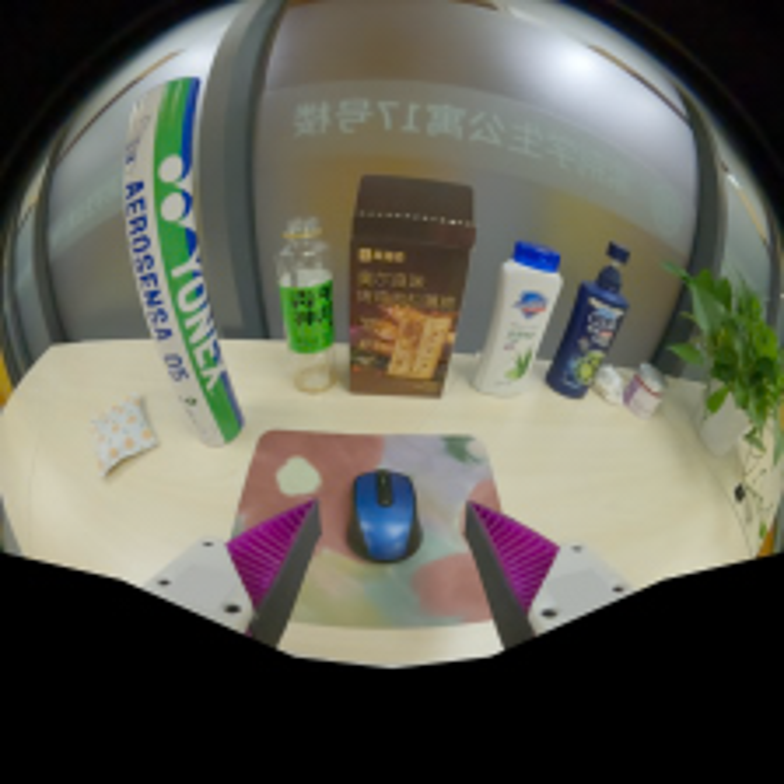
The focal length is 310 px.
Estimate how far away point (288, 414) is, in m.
0.356
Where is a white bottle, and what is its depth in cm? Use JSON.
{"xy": [530, 285], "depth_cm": 29.8}
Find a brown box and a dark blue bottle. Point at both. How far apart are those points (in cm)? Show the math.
Brown box: at (411, 239), depth: about 26.0 cm
Dark blue bottle: at (600, 309), depth: about 31.4 cm
Gap in the image plane: about 25.0 cm
Depth gap = 31.4 - 26.0 = 5.4 cm
Distance = sqrt(gap in the image plane^2 + depth gap^2) = sqrt(25.0^2 + 5.4^2) = 25.6 cm
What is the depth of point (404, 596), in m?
0.207
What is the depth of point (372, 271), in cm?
28.2
